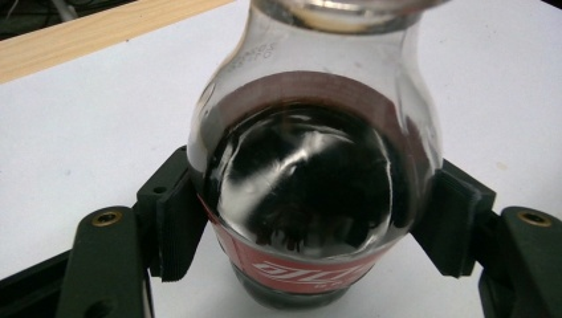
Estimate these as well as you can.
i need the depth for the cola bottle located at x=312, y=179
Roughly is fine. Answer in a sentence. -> Seen from the camera, the cola bottle located at x=312, y=179 lies at a depth of 6 cm.
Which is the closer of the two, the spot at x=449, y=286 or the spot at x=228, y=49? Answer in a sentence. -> The spot at x=449, y=286 and the spot at x=228, y=49 differ in depth, and the closer of them is the spot at x=449, y=286.
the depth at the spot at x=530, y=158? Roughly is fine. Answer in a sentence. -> The distance from the camera to the spot at x=530, y=158 is 20 cm.
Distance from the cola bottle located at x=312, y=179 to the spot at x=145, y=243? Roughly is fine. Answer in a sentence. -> From the spot at x=145, y=243 to the cola bottle located at x=312, y=179 it is 5 cm.
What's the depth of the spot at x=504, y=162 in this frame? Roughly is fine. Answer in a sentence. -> The picture puts the spot at x=504, y=162 at a depth of 19 cm.
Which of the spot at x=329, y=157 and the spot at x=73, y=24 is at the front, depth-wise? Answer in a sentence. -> Of the spot at x=329, y=157 and the spot at x=73, y=24, the lower depth value goes to the spot at x=329, y=157.
